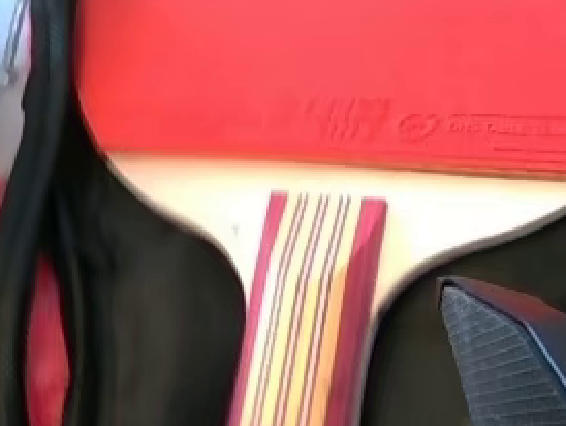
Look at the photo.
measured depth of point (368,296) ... 17 cm
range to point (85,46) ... 21 cm
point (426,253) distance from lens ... 17 cm
